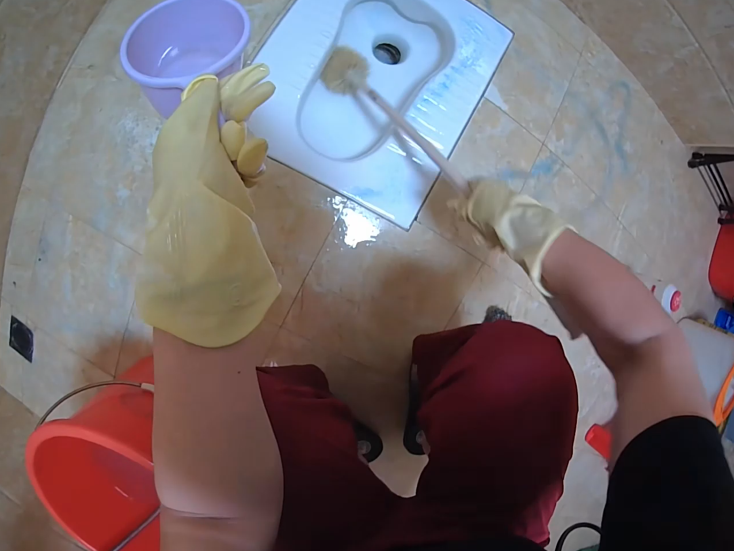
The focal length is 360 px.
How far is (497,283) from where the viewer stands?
726mm

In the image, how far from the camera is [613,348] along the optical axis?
0.274 meters

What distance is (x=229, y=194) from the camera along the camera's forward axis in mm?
203

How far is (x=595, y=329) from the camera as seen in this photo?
30.1 centimetres

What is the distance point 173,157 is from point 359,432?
677 millimetres

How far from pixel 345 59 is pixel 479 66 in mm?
275

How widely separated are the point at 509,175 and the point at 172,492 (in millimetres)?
749

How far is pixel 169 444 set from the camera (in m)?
0.201

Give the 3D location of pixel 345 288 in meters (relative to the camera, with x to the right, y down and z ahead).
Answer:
(-0.041, 0.024, 0.674)

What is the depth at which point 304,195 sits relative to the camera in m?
0.631

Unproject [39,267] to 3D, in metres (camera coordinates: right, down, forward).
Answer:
(-0.750, -0.031, 0.556)

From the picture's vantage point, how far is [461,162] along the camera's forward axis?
0.657 meters

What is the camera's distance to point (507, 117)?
64.9cm

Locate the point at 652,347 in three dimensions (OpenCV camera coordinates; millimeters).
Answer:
(249, 58, 230)

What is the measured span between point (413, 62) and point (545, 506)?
0.864 meters

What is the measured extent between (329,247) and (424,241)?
0.184m

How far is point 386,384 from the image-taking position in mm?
719
